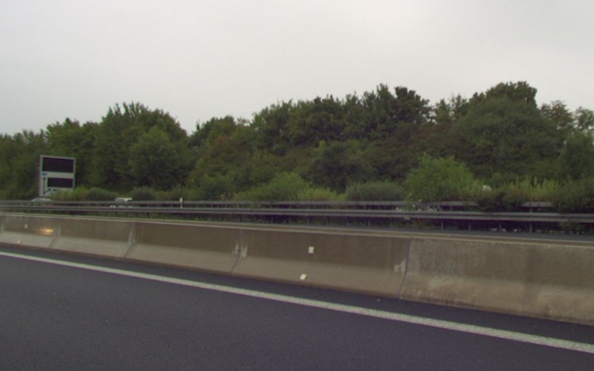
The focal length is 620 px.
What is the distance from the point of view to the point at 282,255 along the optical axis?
33.0 ft

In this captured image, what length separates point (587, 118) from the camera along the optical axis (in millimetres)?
55640

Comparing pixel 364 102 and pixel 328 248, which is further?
pixel 364 102

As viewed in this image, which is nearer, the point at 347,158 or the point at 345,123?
the point at 347,158

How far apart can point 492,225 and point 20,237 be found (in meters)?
18.5

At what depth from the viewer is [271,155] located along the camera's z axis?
77.8 m

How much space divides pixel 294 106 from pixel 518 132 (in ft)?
103

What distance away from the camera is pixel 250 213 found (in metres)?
34.4

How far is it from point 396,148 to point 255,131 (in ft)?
74.9

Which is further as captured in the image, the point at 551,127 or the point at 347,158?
the point at 347,158

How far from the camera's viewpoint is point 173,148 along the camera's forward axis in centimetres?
7711

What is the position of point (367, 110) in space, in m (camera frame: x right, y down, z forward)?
(7.57, -7.75, 65.30)

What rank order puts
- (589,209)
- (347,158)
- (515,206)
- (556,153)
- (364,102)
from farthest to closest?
(364,102) > (347,158) > (556,153) > (515,206) > (589,209)

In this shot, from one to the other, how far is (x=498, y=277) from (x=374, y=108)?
189 ft

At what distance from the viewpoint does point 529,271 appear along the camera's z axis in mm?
7071

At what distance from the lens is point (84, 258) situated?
1418cm

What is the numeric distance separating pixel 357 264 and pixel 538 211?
56.4 ft

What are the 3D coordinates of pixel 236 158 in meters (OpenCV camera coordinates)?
(-7.01, -3.09, 74.62)

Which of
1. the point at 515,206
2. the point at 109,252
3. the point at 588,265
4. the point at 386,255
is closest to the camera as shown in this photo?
the point at 588,265

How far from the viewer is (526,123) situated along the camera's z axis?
5282cm

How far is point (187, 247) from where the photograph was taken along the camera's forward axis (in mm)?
11818

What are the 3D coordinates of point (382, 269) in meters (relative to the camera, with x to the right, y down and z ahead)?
(1.18, 1.12, 8.52)

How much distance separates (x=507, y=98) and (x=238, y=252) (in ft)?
178
